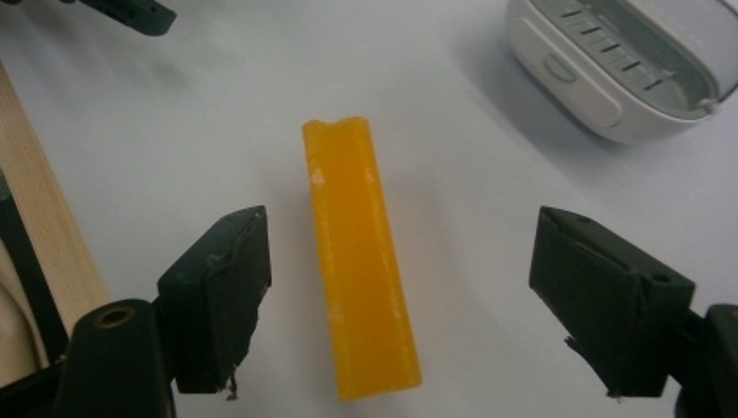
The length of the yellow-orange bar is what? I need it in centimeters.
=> 10.8 centimeters
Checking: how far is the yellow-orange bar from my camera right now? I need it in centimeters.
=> 14.6 centimeters
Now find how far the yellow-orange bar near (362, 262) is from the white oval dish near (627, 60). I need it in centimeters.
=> 21.3 centimeters
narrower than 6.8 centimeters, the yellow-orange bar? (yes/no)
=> Yes
